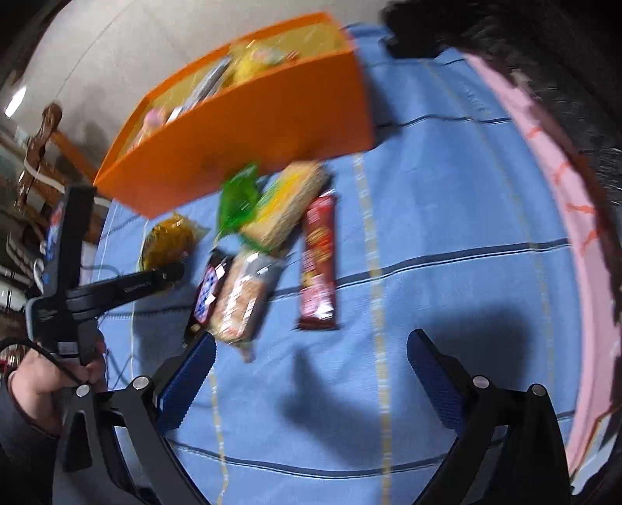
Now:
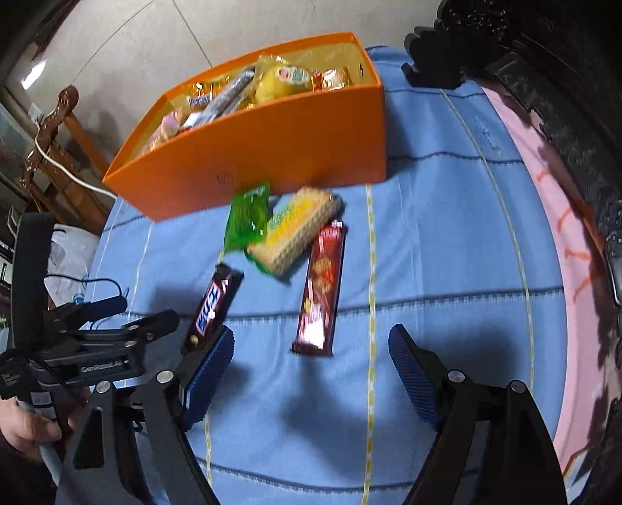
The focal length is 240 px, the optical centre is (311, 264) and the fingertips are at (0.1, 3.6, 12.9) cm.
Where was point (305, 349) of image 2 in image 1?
[309, 323]
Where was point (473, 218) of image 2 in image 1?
[468, 176]
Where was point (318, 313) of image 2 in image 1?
[319, 284]
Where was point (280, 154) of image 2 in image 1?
[263, 131]
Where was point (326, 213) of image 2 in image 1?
[316, 184]
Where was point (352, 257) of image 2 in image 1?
[347, 224]
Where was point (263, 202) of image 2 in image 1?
[252, 184]
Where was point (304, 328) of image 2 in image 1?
[305, 302]
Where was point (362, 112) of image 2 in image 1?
[341, 79]
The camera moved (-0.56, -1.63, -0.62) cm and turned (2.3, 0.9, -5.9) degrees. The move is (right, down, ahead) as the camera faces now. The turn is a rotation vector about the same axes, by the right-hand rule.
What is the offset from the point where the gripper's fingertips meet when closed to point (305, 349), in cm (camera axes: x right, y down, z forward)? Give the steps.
In image 1: (309, 323)
Lens distortion: too large to triangulate
Estimated depth ~ 18.4 cm
Right of the camera ~ -0.5 cm
Down from the camera ~ 6.8 cm
Offset = (right, down, depth) - fingertips = (-0.5, 6.8, 18.4) - (0.1, 3.6, 12.9) = (-0.6, 3.2, 5.5) cm
Between the fingers? no
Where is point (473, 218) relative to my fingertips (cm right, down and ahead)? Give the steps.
In image 1: (468, 176)
Lens distortion: too large to triangulate
Estimated depth ~ 19.5 cm
Right of the camera ~ 16.1 cm
Down from the camera ~ -4.6 cm
Offset = (right, down, depth) - fingertips = (16.1, -4.6, 19.5) - (0.1, 3.6, 12.9) = (16.0, -8.2, 6.6) cm
Between the fingers? no
